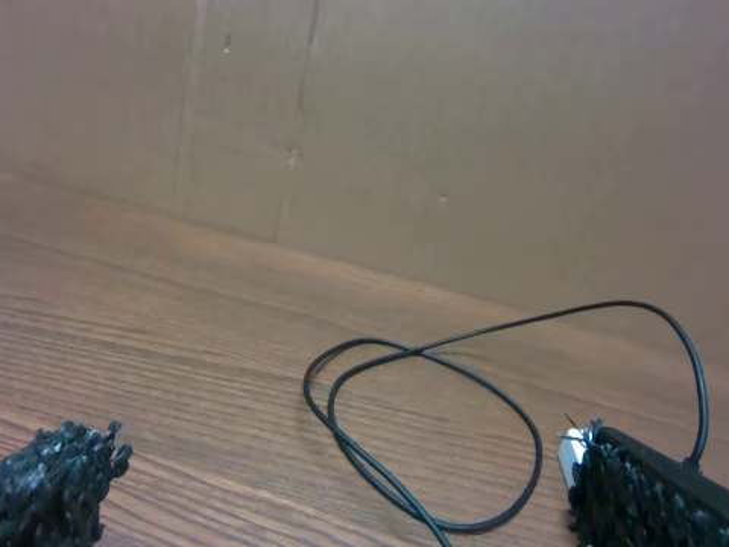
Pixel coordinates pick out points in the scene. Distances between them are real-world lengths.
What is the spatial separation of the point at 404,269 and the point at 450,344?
0.501 feet

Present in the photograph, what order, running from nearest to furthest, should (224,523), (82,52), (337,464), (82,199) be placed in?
(224,523) < (337,464) < (82,52) < (82,199)

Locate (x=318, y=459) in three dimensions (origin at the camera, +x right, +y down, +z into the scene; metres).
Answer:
(-0.032, 0.127, 0.337)

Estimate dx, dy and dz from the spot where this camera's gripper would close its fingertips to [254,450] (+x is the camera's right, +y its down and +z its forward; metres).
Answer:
(-0.071, 0.085, 0.236)

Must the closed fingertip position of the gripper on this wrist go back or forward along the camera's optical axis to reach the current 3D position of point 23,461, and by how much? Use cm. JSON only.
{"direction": "back", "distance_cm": 2.3}

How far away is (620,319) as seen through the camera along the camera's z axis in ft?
2.048

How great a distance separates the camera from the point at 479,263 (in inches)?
24.63

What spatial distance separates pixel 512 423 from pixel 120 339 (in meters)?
0.336

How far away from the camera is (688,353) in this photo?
599 millimetres

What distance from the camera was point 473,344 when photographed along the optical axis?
0.526 m

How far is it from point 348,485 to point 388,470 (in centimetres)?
3.3

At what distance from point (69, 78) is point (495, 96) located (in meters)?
0.528

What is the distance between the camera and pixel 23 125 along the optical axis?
638 millimetres

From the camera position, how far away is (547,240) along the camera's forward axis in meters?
0.605

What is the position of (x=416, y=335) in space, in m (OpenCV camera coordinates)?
(0.054, 0.064, 0.519)

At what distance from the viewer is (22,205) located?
58.2 cm

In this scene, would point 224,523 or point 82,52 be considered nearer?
point 224,523

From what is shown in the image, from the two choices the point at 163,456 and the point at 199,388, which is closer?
the point at 163,456

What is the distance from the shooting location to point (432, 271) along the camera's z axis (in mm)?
637

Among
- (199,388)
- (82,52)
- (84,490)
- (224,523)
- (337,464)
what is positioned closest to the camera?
(84,490)

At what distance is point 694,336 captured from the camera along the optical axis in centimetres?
62.4

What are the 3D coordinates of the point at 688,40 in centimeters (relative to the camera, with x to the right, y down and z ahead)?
(33.5, -24.1, 51.5)

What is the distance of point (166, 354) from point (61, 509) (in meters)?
0.338

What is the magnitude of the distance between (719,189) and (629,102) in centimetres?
14.4

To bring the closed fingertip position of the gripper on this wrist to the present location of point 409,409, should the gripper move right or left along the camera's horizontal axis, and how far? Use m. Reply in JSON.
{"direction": "right", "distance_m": 0.040}

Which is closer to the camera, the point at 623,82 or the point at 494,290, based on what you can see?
the point at 623,82

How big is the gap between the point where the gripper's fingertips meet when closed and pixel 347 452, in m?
0.269
